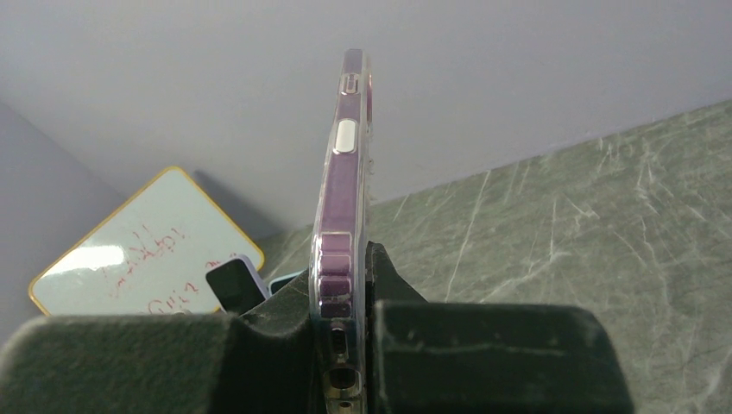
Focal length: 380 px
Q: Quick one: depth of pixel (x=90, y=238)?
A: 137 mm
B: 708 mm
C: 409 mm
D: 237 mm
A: B
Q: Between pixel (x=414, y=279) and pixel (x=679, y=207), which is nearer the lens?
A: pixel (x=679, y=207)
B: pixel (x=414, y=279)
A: A
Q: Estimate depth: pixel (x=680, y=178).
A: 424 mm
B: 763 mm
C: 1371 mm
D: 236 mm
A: A
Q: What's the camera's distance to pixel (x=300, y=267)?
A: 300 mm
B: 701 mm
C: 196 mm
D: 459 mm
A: B
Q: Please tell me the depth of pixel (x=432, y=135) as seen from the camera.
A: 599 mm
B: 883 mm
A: A
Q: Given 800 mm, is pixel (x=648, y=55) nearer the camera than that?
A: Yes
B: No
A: A
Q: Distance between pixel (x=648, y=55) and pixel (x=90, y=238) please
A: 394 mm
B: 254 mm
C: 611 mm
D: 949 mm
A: D
